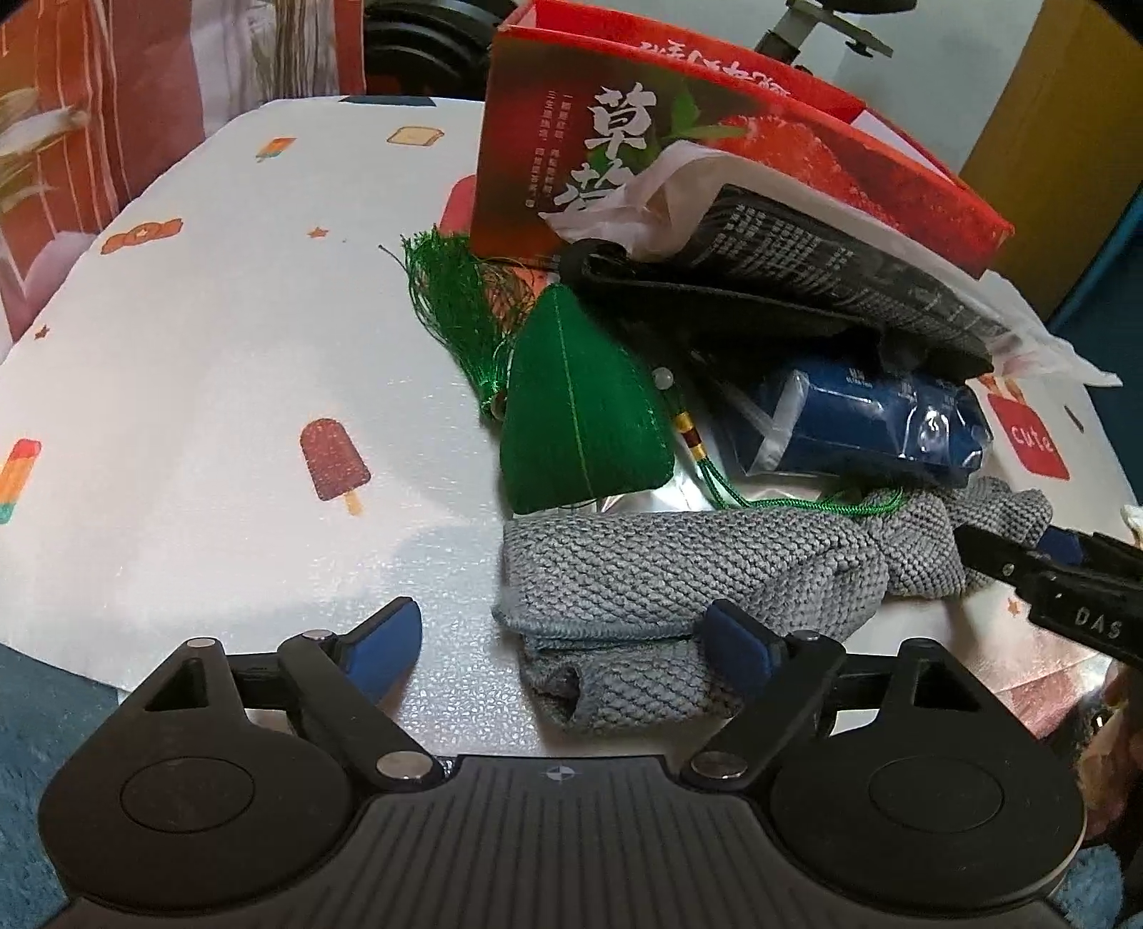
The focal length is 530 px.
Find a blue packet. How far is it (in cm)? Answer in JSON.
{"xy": [819, 414], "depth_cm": 16.4}
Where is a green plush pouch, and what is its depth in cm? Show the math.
Pixel: (585, 421)
Edge pixels: (553, 284), (595, 498)
Size in the image = √((595 - 553)² + (498 - 284)²) = 218 px
True size ≈ 6.7 cm
Depth = focal length · true size / size in the image = 530 · 6.7 / 218 = 16.3 cm
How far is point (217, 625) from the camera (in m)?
0.14
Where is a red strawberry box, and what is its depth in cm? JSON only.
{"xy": [589, 88], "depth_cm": 17.8}
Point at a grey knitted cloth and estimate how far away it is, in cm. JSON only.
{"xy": [605, 598], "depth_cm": 13.8}
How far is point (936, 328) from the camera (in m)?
0.17
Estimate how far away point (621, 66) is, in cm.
16.9
